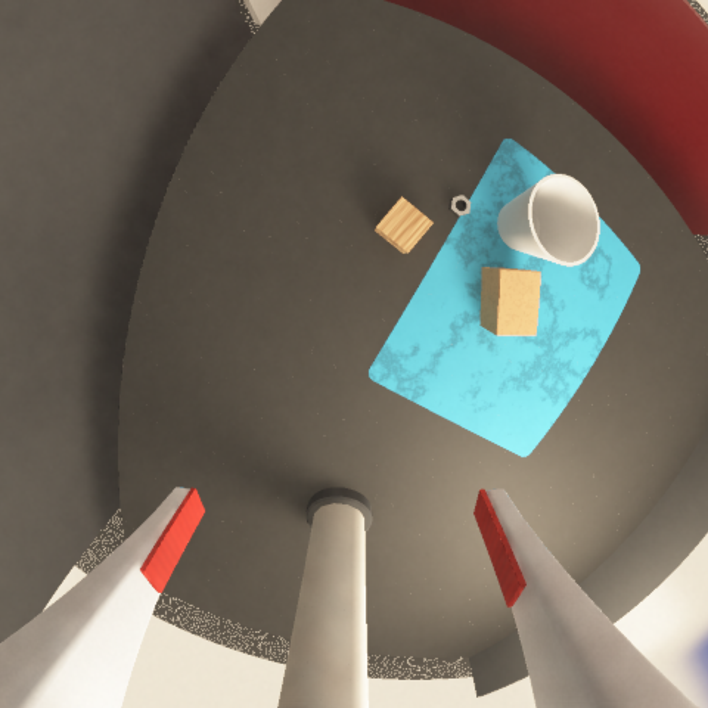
How far forward until the jaws are level with the nut near <465, 205>, in cm? 25.0
How much should the claw move across and up or down to aim at the cube near <403, 226>, in cm? Count right and down as positive. (+4.3, -9.1)
What is the forward (approach-axis) distance from the jaw tips to the cube near <403, 226>, in cm? 22.0
